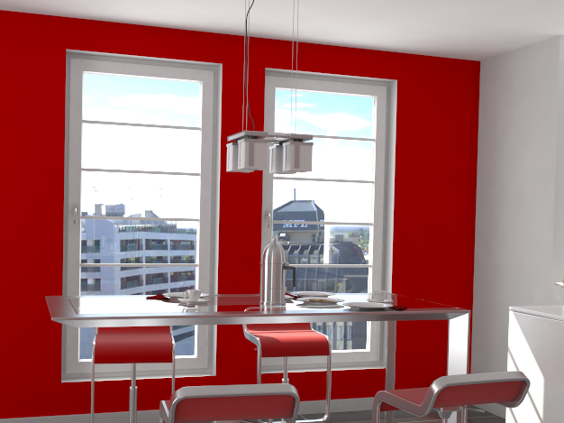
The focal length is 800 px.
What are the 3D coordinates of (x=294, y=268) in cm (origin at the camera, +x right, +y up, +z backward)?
(5, -25, -345)

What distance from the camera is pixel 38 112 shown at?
5.06 m

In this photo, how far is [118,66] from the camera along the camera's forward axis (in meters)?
5.32

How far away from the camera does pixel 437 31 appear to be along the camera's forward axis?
16.9 ft

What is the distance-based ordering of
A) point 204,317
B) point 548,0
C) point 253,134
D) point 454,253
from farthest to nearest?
point 454,253
point 548,0
point 253,134
point 204,317

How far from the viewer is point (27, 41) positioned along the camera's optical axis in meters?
5.05

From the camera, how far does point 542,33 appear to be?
512cm

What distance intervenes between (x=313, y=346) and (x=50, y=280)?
72.8 inches

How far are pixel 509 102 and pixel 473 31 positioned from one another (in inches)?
30.0

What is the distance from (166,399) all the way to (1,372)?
1.05 metres

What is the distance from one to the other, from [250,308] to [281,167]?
26.6 inches

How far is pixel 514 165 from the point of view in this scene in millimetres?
5557

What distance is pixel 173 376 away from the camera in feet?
13.0

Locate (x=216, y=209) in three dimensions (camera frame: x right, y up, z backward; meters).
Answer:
(-0.44, 0.01, -5.49)

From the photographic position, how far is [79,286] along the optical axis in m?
5.25

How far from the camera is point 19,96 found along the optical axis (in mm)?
5032

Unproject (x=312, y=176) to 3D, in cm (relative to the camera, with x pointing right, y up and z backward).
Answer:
(22, 25, -575)

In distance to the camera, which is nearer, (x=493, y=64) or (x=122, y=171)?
(x=122, y=171)

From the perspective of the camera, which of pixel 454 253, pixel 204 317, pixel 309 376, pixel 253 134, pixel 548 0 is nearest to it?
pixel 204 317

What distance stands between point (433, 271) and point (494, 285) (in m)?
0.45

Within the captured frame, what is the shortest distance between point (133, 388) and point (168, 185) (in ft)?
5.66

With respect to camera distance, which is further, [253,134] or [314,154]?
[314,154]
